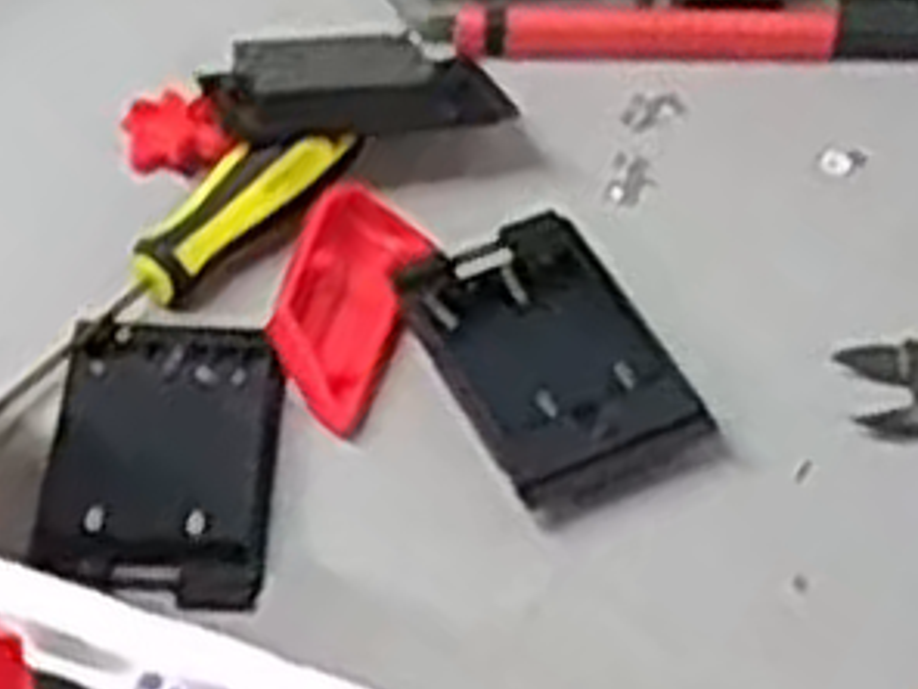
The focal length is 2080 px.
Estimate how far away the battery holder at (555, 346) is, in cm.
53.1
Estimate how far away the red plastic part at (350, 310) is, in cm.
53.6
